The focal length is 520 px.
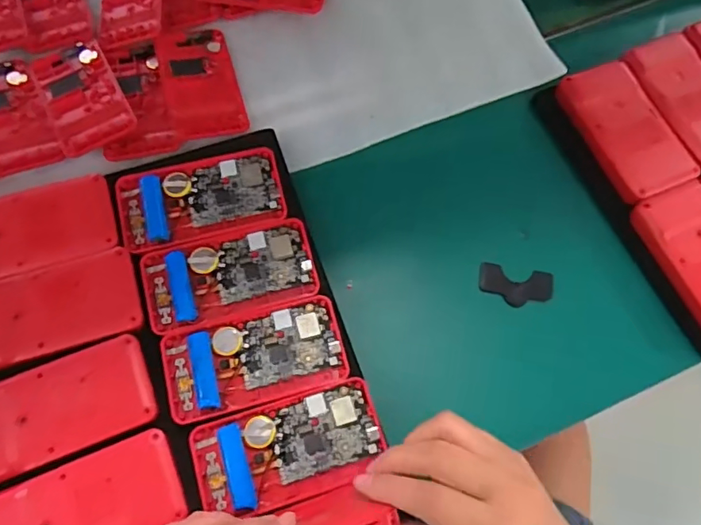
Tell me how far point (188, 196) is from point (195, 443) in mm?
179

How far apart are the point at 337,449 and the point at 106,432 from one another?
0.489 feet

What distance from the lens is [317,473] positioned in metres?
0.337

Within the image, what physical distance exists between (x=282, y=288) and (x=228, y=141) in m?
0.131

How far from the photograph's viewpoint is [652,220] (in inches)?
15.75

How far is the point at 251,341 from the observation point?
1.186ft

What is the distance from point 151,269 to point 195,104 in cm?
14.3

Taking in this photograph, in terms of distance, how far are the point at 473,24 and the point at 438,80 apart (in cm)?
6.0

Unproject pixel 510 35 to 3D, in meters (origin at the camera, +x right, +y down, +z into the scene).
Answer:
(0.133, -0.189, 0.437)

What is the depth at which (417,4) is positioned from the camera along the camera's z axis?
457mm

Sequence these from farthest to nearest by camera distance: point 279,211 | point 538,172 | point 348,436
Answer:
point 538,172 → point 279,211 → point 348,436

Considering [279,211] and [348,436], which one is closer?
[348,436]

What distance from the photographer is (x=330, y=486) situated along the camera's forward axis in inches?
13.21

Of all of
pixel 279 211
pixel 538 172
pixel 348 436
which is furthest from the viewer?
pixel 538 172

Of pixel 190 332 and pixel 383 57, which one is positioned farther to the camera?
pixel 383 57

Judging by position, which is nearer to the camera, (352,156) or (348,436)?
(348,436)

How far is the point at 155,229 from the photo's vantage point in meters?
0.380

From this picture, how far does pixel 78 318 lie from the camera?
0.355m

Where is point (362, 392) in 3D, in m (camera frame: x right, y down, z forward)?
(0.008, 0.088, 0.353)

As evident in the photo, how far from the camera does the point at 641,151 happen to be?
420mm

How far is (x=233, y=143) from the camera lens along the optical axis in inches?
16.19

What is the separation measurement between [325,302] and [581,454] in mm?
405

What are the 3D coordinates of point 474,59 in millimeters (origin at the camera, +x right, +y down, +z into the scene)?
(102, -169, 436)
